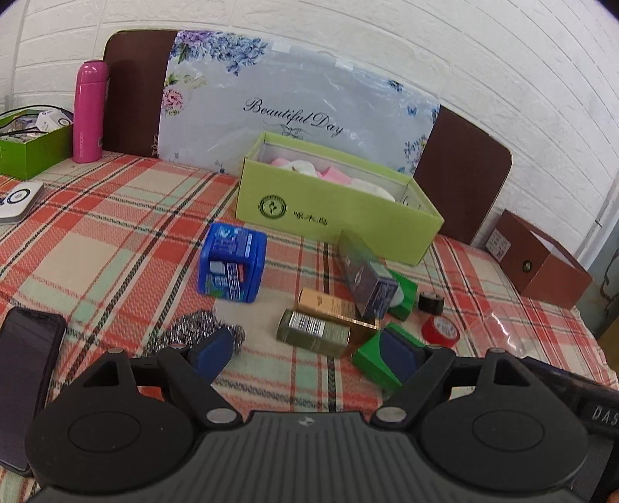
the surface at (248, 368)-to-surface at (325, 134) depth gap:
243 mm.
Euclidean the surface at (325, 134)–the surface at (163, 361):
463 mm.
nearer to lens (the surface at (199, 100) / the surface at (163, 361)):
The surface at (163, 361).
